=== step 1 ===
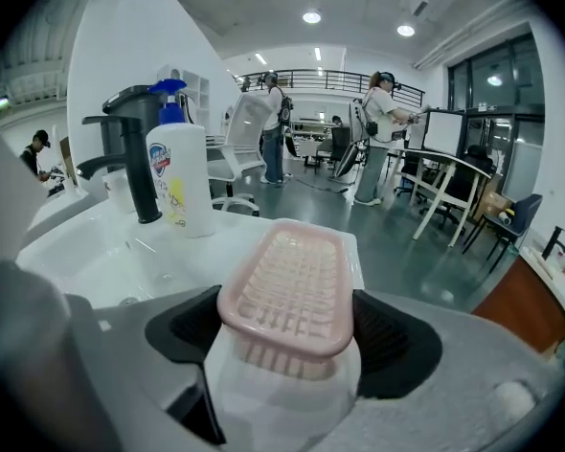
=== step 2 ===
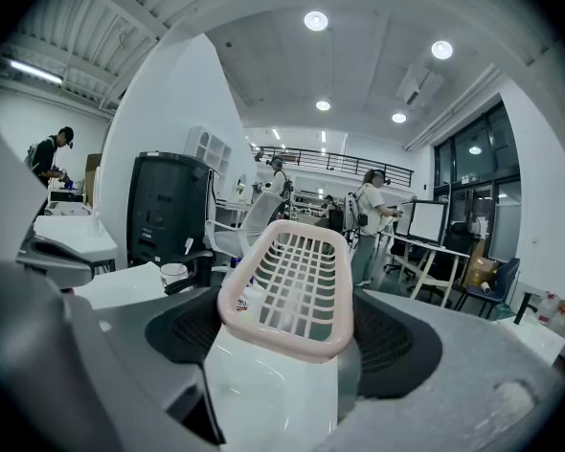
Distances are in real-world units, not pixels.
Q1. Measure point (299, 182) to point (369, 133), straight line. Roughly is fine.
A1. 379 centimetres

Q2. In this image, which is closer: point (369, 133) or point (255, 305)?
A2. Point (255, 305)

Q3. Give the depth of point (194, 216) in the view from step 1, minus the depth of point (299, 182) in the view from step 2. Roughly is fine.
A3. -597 centimetres

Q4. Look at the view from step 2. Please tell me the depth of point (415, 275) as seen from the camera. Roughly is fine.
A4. 217 centimetres

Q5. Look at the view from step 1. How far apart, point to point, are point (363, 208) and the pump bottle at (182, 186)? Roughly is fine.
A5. 175 centimetres

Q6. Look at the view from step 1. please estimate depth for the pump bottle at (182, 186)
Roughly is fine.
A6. 15 centimetres

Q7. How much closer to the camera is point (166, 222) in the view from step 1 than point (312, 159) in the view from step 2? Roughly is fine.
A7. 572 centimetres

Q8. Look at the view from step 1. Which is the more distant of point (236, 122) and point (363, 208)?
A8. Point (363, 208)

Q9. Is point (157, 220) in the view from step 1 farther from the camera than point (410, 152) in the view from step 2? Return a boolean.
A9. False

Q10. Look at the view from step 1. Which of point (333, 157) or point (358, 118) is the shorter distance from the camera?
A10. Point (358, 118)

